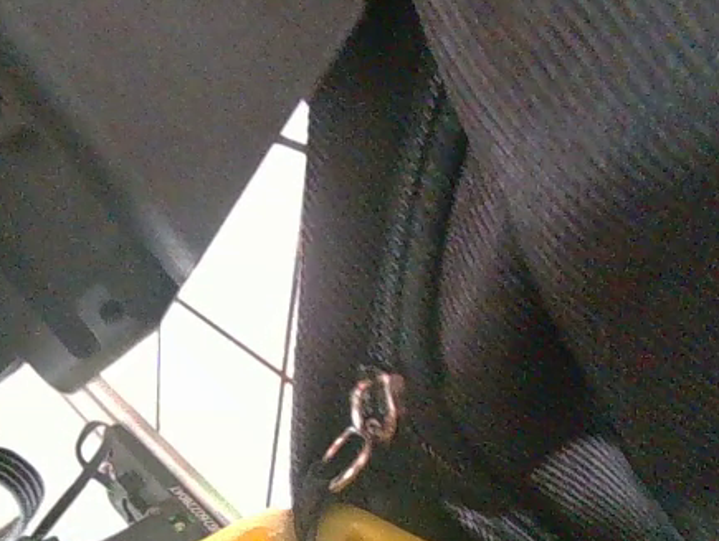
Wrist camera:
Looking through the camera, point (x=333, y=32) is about 3 in away.
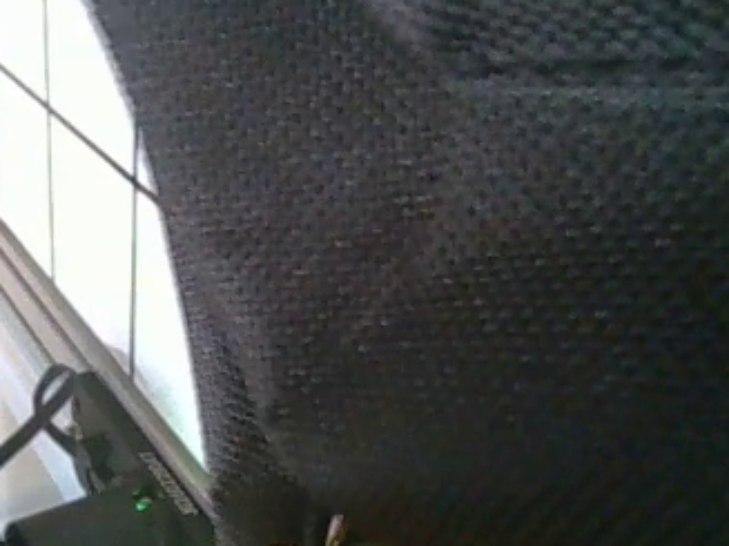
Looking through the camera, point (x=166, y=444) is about 15 in away.
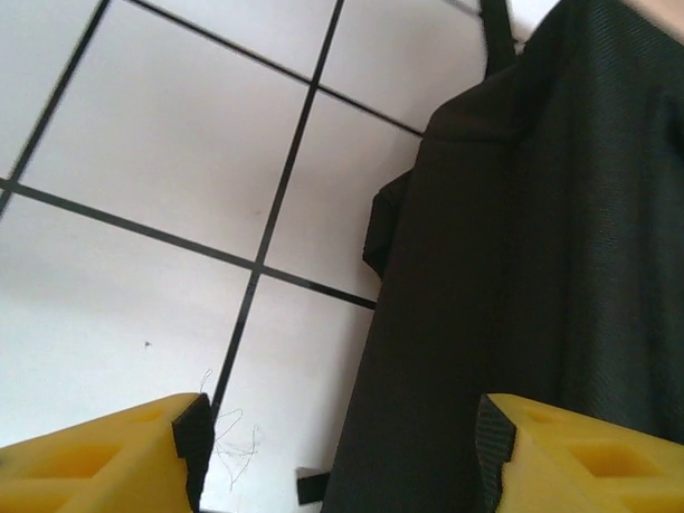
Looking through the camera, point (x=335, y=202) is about 9 in away.
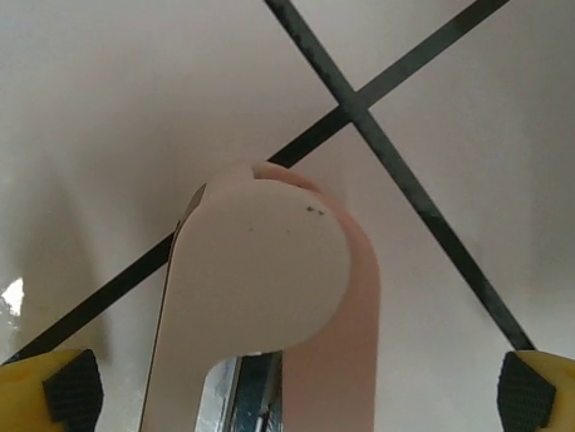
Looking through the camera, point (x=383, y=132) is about 4 in away.
